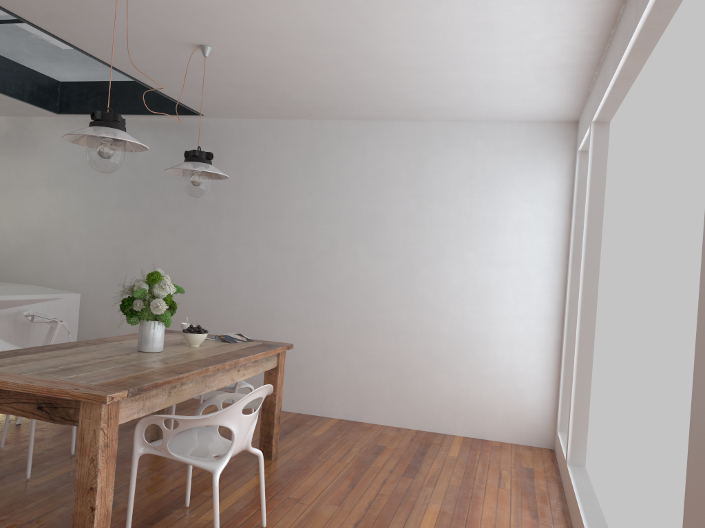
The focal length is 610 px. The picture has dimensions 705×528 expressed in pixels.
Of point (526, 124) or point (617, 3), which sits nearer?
point (617, 3)

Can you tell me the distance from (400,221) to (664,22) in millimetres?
2884

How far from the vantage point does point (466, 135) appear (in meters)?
4.88

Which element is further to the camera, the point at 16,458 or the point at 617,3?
the point at 16,458

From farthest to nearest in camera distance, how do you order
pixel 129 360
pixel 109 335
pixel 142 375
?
pixel 109 335, pixel 129 360, pixel 142 375

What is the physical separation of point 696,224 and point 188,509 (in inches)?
198

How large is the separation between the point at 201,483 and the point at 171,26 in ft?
8.30

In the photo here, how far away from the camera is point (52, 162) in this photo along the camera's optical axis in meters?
5.89

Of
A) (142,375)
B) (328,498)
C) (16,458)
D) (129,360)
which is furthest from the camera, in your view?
(16,458)

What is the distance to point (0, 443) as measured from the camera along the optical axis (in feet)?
12.5

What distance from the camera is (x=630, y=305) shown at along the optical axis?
583cm

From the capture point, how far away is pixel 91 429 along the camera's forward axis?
87.5 inches

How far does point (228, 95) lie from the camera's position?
468 cm

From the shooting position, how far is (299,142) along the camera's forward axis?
5.24 meters

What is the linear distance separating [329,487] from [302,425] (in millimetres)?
1336

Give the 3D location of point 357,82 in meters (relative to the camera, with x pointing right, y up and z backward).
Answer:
(0.03, 1.22, -4.09)

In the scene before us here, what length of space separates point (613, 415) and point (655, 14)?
434cm

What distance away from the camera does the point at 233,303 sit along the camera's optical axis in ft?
17.6

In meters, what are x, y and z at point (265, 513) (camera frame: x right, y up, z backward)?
(-0.41, -1.18, -2.88)

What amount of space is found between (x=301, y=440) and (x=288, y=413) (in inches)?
30.8

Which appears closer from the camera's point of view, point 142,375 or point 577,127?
point 142,375

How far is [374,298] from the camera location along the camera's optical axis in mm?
5036

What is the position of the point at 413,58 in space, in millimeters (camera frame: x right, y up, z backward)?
(356, 1201, -3568)
